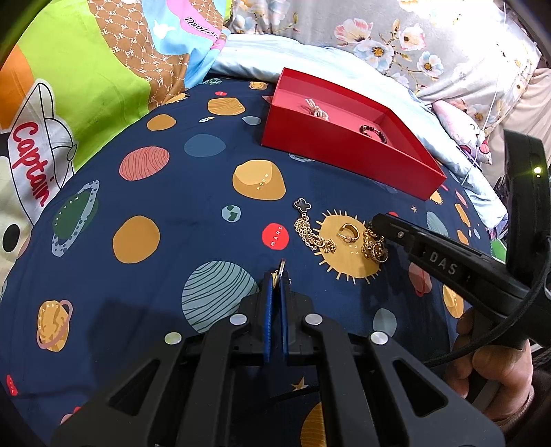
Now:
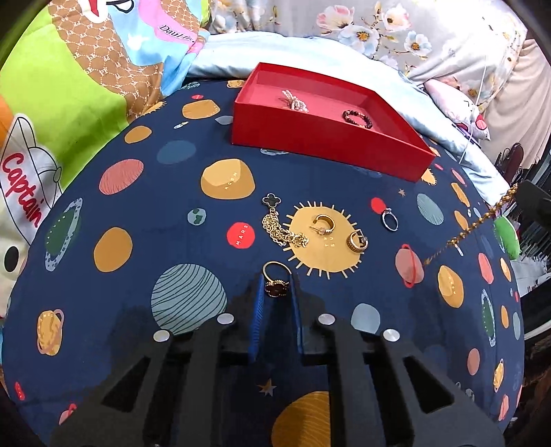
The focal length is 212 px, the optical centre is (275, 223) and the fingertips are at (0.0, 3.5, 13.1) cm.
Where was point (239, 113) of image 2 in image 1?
[271, 115]
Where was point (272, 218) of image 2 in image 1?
[304, 222]
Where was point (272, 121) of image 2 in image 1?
[301, 127]
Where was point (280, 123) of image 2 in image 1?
[308, 131]
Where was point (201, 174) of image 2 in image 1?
[234, 171]
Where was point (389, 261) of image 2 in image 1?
[403, 271]
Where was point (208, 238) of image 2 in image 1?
[243, 237]
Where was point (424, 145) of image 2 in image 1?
[434, 165]
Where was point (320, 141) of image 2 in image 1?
[345, 152]
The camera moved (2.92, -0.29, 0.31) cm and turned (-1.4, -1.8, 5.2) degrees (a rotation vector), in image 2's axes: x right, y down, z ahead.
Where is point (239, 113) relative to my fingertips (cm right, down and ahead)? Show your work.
Same point in image 1: (271, 115)
Lens distortion: too large to triangulate
Estimated depth ≈ 17.6 cm
Right of the camera ≈ -3.4 cm
Down from the camera ≈ -10.2 cm
From the fingertips = (right, down, depth) − fingertips = (-3.4, -10.2, 17.6) − (0.0, 3.5, 13.1) = (-3.4, -13.7, 4.5) cm
Between the fingers? no
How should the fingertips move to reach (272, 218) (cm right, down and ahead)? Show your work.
Same point in image 1: (304, 222)
Lens distortion: small
Corrected for the turn = (304, 222) rotated by (1.4, 1.8, -5.2) degrees = (310, 214)
Disparity in x = 310 − 272 = 38 px
Pixels from centre = 310 − 275 = 35 px
Depth = (focal length × move right − pixels from centre × move ahead) ÷ disparity = (212 × 2.92 − 35 × 0.31) ÷ 38 = (619.04 − 10.85) ÷ 38 = 608.19 ÷ 38 = 16.0 cm
Right of the camera = (x − centre x) × depth ÷ focal length = (272 − 275) × 16.0 ÷ 212 = -0.2 cm
Down from the camera = (y − centre y) × depth ÷ focal length = (218 − 223) × 16.0 ÷ 212 = -0.4 cm
From the fingertips = (right, down, depth) − fingertips = (-0.2, -0.4, 16.0) − (0.0, 3.5, 13.1) = (-0.2, -3.9, 2.9) cm
Between the fingers? no
